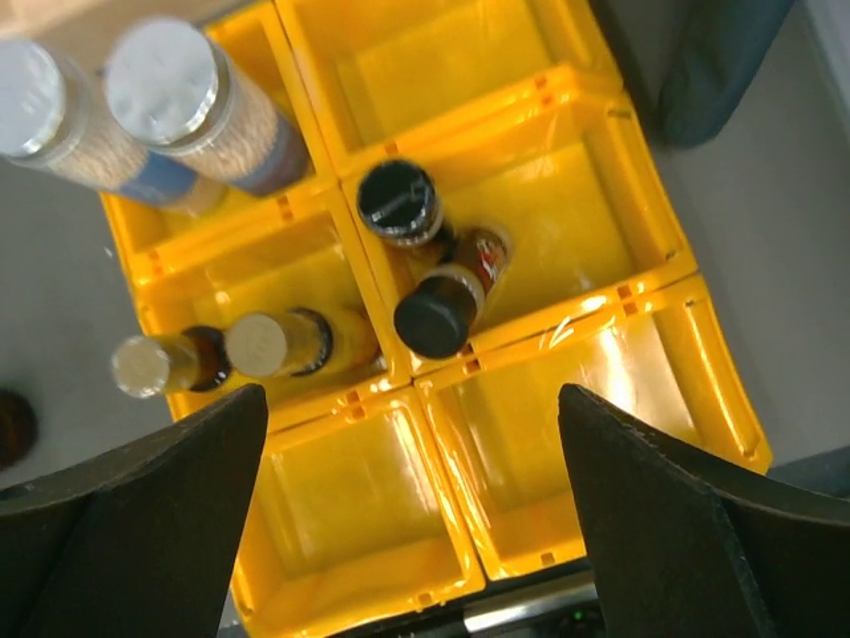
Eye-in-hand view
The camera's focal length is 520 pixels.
The yellow bin at x=654, y=355 is positioned to the gripper's right.
From the fingertips, the distance to the black-capped bottle at x=434, y=318 comes to 116 millimetres.
The along-axis distance from the fingertips to the yellow bin at x=654, y=355 works out to 123 millimetres.
